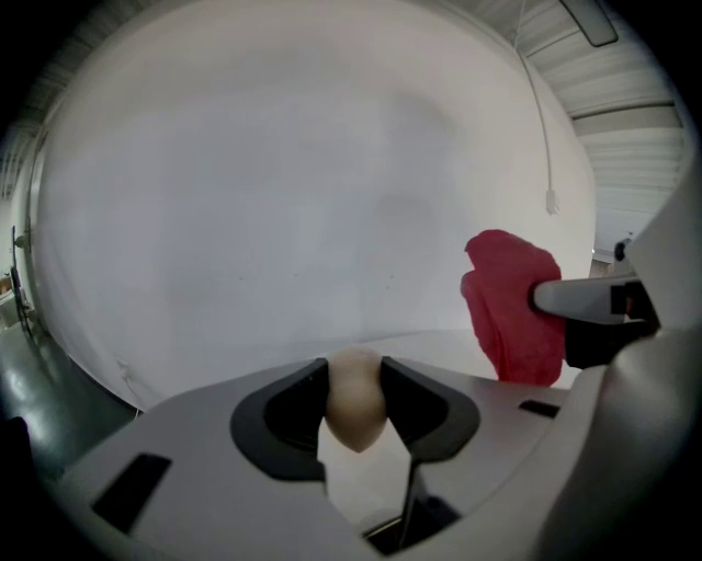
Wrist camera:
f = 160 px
> Does the spot at pixel (432, 355) lie beyond 300mm of the camera? True or false?
True.
> Camera-to-spot at pixel (337, 186) range?
290mm.
> How far is the spot at pixel (448, 347) from where the picture was taken?
386mm.
> Identify whichever of the spot at pixel (340, 392) and the spot at pixel (305, 295) lies farther from the camera.
The spot at pixel (305, 295).
> How much distance separates the camera from the spot at pixel (221, 357)?
324mm.
> Tell me how far into the scene the spot at pixel (257, 229) sits, measured from the camera.
283mm.
